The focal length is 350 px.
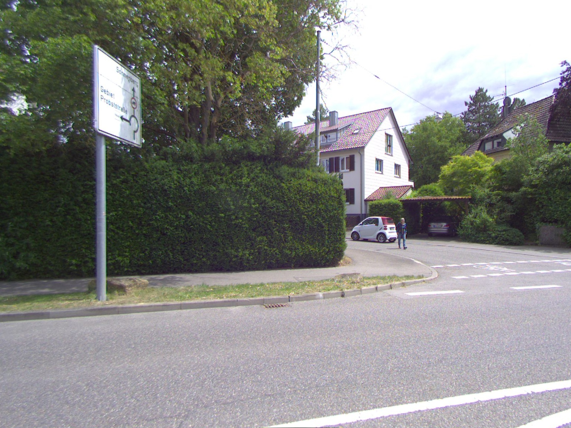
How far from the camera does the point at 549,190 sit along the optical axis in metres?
18.8

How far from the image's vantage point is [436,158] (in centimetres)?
4893

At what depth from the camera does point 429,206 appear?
91.8ft

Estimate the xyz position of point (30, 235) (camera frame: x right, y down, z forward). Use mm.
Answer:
(-6560, 550, 9391)

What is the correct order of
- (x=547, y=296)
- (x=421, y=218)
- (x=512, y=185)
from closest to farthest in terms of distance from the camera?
(x=547, y=296), (x=512, y=185), (x=421, y=218)

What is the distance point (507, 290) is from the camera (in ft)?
25.1

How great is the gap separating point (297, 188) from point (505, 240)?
14.8m

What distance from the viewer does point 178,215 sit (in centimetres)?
1038

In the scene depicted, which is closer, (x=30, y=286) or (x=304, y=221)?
(x=30, y=286)

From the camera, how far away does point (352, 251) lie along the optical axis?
1445 cm

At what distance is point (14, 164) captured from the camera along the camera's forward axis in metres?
9.46

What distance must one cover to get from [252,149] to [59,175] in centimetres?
532

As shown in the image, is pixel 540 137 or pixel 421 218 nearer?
pixel 540 137

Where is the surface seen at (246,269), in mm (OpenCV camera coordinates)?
(-1167, 1626, 10715)

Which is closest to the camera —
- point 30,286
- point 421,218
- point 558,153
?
point 30,286

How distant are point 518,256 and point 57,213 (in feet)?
54.3

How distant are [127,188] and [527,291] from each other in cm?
1037

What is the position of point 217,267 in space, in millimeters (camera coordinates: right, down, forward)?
(-2067, 1580, 10842)

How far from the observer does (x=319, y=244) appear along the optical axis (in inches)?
451

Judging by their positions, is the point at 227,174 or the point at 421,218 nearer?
the point at 227,174

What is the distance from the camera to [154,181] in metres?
10.2

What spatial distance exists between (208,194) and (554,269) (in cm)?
1123

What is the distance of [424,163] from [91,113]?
160 ft
